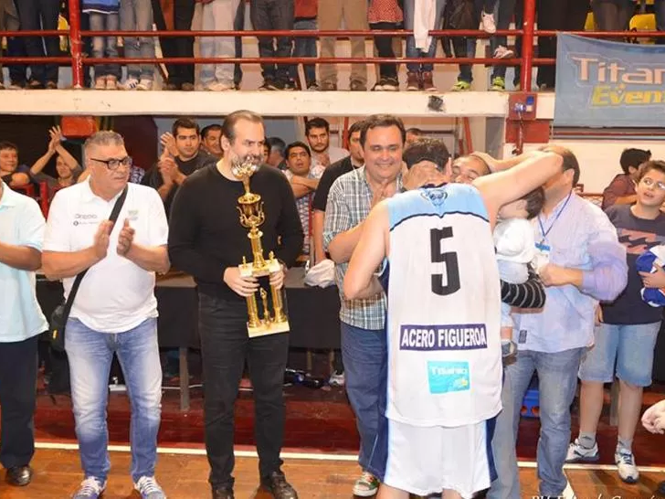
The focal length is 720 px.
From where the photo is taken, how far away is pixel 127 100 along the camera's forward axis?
8.14 m

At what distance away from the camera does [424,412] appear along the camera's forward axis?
2.57 metres

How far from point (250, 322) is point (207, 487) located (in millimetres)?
1213

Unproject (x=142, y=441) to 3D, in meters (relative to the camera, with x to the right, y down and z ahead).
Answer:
(-1.04, 1.06, 3.93)

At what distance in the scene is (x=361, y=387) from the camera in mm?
3820

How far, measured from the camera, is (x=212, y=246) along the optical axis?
146 inches

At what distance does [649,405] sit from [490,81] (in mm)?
5908

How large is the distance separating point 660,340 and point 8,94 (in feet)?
23.7

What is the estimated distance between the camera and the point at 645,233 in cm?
452

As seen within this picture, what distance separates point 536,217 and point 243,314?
157cm

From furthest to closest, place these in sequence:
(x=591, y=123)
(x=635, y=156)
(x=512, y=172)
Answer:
(x=591, y=123)
(x=635, y=156)
(x=512, y=172)

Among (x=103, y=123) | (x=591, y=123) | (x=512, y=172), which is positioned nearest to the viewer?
(x=512, y=172)

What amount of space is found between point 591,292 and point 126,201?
2.39m

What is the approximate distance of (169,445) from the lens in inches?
190

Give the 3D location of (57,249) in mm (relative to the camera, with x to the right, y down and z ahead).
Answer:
(-1424, -2, 3690)

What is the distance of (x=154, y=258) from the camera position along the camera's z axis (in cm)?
372

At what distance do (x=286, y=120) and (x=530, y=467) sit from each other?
27.3 feet

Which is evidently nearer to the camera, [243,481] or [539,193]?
[539,193]

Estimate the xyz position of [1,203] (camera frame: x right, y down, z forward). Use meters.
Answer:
(-1.87, -0.26, 4.01)

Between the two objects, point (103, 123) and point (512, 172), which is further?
point (103, 123)

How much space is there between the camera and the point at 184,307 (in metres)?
5.52

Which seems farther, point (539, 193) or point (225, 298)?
point (225, 298)

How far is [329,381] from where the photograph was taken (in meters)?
6.22
